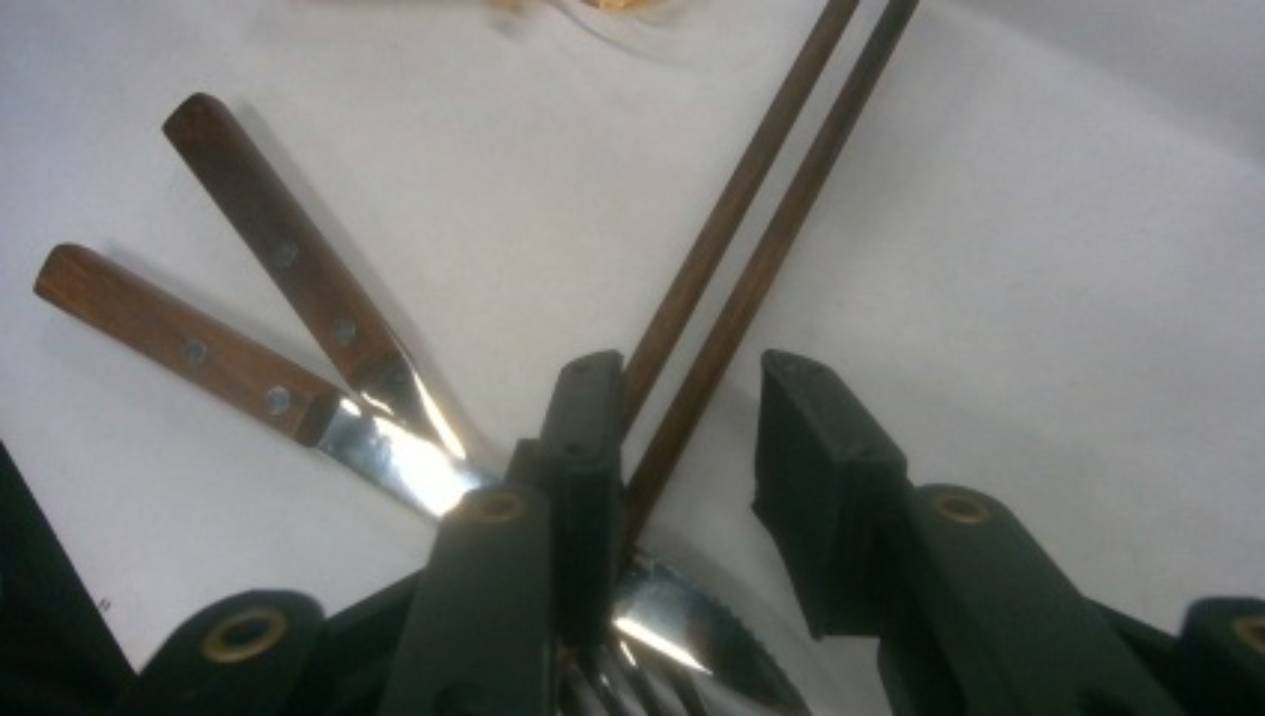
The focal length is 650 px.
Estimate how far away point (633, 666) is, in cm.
8.7
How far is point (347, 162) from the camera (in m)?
0.162
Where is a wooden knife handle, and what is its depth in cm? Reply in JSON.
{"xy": [85, 284], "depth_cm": 16.1}
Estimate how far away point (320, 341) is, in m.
0.140
